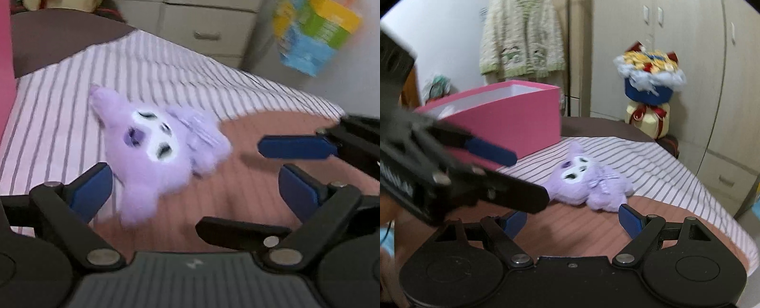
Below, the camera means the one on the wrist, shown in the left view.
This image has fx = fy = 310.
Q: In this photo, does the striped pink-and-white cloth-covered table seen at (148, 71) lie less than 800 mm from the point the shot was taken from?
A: yes
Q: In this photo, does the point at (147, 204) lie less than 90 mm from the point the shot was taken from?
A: no
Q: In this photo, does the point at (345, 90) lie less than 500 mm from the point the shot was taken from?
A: no
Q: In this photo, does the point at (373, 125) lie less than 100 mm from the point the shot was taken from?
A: no
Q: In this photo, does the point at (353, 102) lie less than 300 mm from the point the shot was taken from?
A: no
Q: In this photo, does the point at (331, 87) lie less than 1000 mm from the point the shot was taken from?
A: yes
